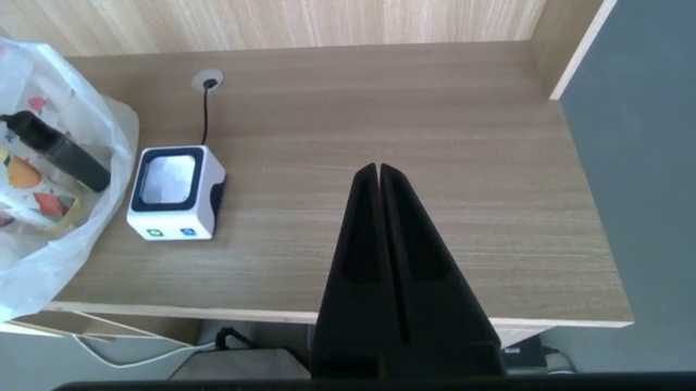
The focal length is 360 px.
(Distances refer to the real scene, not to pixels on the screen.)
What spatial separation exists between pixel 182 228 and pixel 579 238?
1.562 ft

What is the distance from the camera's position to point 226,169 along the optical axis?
499mm

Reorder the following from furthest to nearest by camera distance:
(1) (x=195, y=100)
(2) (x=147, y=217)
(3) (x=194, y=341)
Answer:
(3) (x=194, y=341), (1) (x=195, y=100), (2) (x=147, y=217)

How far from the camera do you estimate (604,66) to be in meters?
1.565

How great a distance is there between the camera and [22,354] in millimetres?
1029

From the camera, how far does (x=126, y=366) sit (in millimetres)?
993

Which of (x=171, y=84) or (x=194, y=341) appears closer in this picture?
(x=171, y=84)

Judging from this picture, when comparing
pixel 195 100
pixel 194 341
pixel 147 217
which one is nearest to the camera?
pixel 147 217

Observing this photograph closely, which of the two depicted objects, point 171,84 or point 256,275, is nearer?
point 256,275

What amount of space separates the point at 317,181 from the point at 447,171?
0.574ft

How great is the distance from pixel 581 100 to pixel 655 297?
2.657 feet

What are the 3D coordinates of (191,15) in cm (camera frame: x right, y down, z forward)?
(-24.9, -28.7, 56.9)

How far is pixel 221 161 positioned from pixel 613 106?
1597 millimetres

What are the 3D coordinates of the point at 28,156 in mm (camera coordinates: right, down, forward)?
(-428, -50, 476)

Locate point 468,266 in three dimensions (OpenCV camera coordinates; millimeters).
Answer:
(139, 83, 410)

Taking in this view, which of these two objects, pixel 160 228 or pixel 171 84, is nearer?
pixel 160 228

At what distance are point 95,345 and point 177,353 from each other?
255 mm

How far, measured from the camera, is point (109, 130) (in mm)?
524

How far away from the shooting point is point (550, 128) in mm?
509

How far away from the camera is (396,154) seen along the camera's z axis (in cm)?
49.6

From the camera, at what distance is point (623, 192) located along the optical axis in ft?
4.053

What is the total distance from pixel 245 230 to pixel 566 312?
37.8 centimetres

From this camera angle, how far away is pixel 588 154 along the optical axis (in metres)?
1.322
